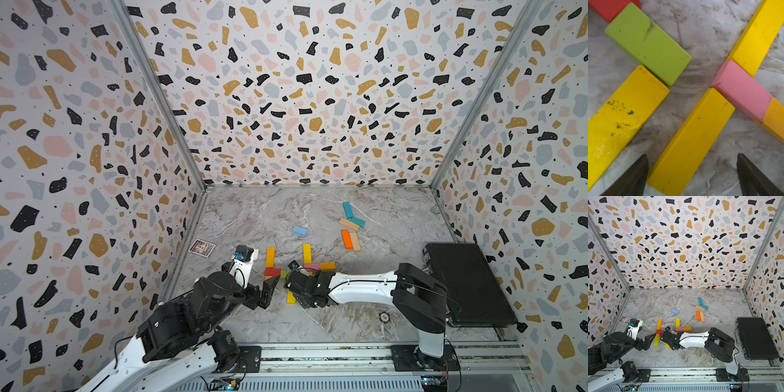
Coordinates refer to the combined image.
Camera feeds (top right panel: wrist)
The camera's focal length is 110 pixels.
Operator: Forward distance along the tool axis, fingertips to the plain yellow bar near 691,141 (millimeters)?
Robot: 5
